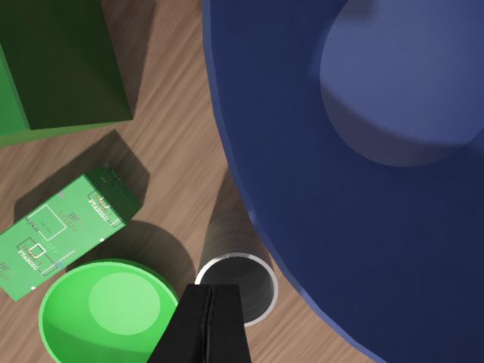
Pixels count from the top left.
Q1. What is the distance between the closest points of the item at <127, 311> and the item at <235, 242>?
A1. 0.025 m

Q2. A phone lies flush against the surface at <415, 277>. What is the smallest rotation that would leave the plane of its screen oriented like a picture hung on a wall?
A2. 27°

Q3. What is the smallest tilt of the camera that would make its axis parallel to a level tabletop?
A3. 77°

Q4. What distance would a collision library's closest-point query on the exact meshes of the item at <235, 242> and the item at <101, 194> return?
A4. 0.045 m

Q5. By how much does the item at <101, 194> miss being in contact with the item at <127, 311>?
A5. 0.004 m

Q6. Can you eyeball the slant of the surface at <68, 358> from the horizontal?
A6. 75°

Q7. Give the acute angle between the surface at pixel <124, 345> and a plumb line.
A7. 53°

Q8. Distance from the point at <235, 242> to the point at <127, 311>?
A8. 0.114 m

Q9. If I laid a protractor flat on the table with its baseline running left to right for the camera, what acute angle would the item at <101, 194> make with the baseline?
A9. 35°

